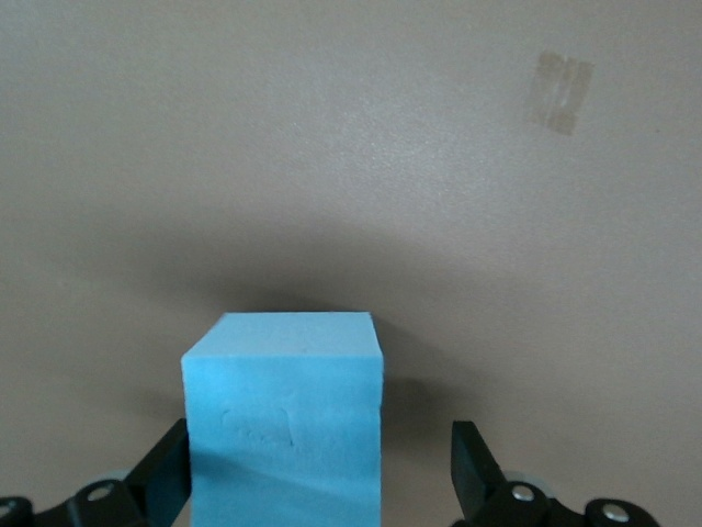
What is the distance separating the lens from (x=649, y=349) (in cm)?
18.6

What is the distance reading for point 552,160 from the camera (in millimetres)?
174

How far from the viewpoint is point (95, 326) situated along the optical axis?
0.186 m

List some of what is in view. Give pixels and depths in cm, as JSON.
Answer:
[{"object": "blue block", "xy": [286, 424], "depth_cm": 12.8}]

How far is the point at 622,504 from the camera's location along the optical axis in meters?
0.097

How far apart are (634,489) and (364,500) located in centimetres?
14.6

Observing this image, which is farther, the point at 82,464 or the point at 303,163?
the point at 82,464

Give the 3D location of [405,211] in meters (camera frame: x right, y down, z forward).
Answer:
(0.021, -0.024, 0.178)

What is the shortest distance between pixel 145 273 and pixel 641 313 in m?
0.216

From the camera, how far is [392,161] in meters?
0.175

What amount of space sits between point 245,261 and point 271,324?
0.035 m

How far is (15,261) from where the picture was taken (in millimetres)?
182

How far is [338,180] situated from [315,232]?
2.3cm

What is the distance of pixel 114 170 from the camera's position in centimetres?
17.6

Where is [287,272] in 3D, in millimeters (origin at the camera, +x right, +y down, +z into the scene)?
(-28, 2, 182)

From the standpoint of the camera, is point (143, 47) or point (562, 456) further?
point (562, 456)

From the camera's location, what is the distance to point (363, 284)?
18.3cm

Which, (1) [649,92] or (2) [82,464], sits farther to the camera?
(2) [82,464]
